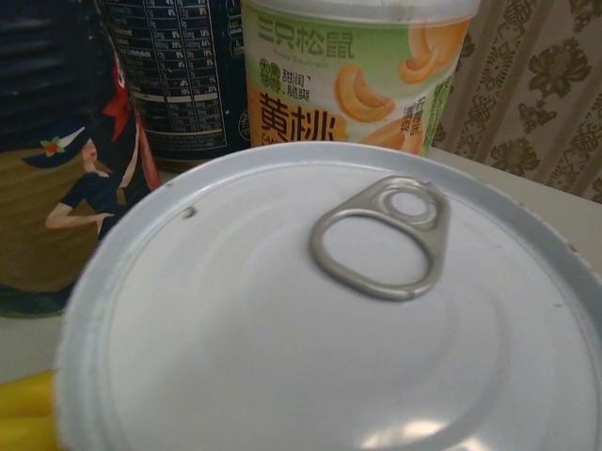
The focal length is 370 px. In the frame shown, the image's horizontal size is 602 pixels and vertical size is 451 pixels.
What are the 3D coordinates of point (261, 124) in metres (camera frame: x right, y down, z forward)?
(-0.015, -0.035, 0.126)

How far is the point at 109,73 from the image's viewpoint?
9.5 cm

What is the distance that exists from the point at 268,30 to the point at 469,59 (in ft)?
1.667

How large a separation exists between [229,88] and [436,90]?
8.2 centimetres

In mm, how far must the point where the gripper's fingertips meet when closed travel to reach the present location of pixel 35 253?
79

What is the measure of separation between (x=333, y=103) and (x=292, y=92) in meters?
0.013

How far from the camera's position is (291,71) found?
0.104 m

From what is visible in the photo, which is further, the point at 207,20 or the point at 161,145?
the point at 161,145

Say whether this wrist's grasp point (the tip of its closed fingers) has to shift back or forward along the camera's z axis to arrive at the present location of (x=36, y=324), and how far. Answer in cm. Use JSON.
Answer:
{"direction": "forward", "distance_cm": 1.9}

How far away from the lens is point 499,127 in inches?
21.23

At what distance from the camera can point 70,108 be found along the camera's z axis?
0.087m

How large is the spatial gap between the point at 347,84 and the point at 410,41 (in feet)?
0.063

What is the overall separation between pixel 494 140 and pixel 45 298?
0.596 m

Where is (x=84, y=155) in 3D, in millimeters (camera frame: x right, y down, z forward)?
(-57, -18, 94)

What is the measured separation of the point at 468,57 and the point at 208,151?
484 millimetres

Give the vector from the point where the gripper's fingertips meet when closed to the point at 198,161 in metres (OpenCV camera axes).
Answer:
(-0.051, -0.064, 0.075)

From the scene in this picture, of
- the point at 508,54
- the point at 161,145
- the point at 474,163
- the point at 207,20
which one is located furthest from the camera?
the point at 508,54

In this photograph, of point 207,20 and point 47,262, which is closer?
point 47,262

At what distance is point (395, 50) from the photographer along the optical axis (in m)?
0.096

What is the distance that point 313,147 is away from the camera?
0.344 feet

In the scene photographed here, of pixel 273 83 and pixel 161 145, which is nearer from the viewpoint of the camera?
pixel 273 83

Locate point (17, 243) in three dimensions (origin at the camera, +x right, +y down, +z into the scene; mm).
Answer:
(-74, 5, 94)

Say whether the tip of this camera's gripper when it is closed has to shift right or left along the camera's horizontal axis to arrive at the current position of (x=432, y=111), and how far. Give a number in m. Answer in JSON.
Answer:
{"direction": "right", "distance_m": 0.040}

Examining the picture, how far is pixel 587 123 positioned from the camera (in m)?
0.477

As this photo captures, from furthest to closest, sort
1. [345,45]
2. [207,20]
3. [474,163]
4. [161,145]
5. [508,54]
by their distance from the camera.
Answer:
1. [508,54]
2. [474,163]
3. [161,145]
4. [207,20]
5. [345,45]

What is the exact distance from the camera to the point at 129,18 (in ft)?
0.416

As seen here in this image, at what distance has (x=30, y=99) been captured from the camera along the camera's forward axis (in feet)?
0.261
